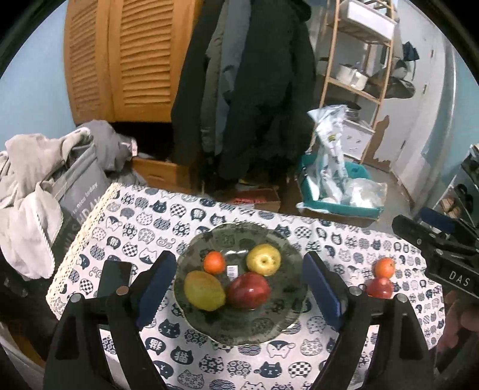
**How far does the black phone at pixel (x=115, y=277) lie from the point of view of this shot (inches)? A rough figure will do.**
12 in

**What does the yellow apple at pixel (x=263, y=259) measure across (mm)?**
61 mm

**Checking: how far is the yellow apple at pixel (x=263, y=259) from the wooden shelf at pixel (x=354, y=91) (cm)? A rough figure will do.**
77 cm

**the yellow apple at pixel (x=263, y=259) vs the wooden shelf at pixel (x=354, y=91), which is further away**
The wooden shelf

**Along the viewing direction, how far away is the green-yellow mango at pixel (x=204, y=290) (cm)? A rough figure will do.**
27 cm

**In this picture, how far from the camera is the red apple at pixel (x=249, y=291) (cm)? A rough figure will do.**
27 cm

